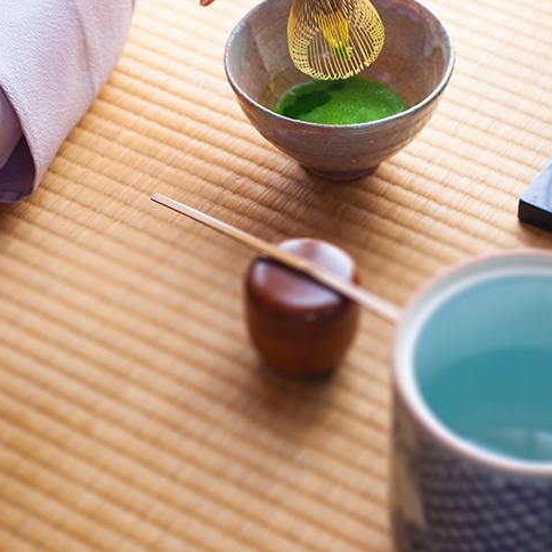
[request] How far does the camera sit from the brown lacquer container at 301,310? (in cm) Just the number.
[reply] 105.0
[request] I need the length of the bamboo tea scoop at 290,259. (in cm) Just the number.
[reply] 14.9
[request] What's the range from the camera to the bamboo tea scoop at 290,259? (in cm) Just the number.
[reply] 105.8
[request] For the brown lacquer container at 301,310, is its width over 15 cm?
[reply] No
[request] How far away from the viewer does the bamboo tea whisk at 332,25 sit? (in cm) Just the number.
[reply] 119.2
